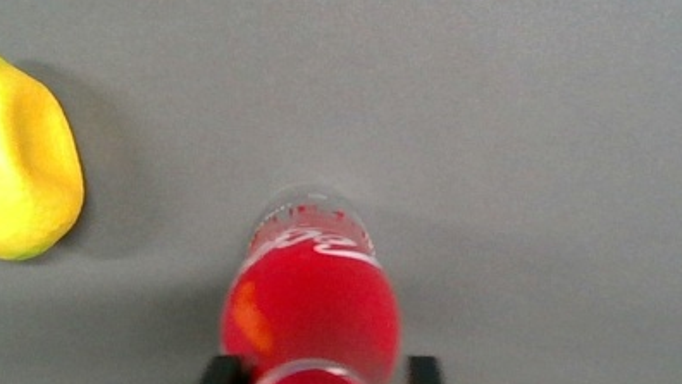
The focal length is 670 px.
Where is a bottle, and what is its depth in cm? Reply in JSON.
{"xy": [310, 319], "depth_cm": 15.3}
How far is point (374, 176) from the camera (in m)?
0.296
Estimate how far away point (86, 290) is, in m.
0.292
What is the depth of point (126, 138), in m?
0.287
